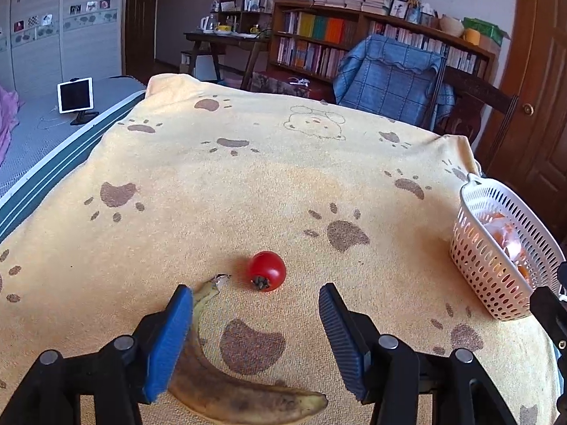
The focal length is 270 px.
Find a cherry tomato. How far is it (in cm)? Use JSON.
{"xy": [266, 267], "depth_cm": 18.5}
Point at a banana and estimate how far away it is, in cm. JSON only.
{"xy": [237, 403], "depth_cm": 11.6}
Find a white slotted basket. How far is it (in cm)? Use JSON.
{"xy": [480, 259], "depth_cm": 18.1}
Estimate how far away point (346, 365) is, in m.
0.077
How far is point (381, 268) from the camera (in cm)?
22.2
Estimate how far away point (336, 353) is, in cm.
8.8
